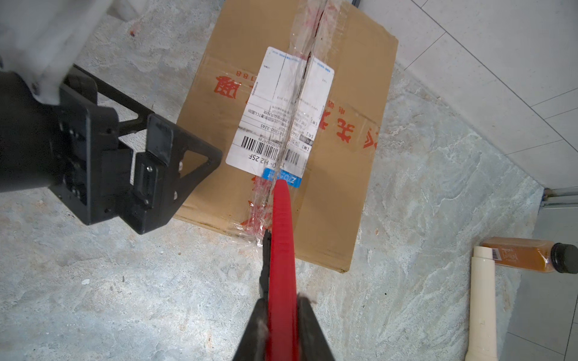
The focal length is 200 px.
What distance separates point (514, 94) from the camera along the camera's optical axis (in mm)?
379

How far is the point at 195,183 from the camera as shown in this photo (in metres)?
0.165

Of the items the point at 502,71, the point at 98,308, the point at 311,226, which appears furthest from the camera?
the point at 502,71

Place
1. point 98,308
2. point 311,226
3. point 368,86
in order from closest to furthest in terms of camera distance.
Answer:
point 311,226 → point 368,86 → point 98,308

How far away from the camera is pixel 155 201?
0.410ft

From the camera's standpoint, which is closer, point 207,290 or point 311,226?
point 311,226

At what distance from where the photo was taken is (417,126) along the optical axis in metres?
0.409

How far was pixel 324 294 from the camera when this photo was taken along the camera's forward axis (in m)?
0.332

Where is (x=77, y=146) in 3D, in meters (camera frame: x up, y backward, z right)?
(0.024, -0.105, -0.103)

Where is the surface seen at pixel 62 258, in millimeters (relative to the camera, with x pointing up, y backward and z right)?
(-76, -266, -284)

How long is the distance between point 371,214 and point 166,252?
339 millimetres

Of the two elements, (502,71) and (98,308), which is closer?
(98,308)

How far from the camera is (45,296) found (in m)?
0.258

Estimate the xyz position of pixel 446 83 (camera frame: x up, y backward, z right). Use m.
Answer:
(0.217, -0.422, 0.350)

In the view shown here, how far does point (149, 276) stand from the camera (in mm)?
284

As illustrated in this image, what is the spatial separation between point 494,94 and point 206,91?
0.535 metres

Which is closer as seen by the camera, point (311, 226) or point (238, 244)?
point (311, 226)

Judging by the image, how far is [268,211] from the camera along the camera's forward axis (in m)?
0.189

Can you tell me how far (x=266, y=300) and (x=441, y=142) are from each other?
49.8 centimetres

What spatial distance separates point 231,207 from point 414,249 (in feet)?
1.188

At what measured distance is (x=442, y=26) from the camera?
1.165ft

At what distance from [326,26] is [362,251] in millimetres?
310

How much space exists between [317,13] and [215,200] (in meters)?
0.212
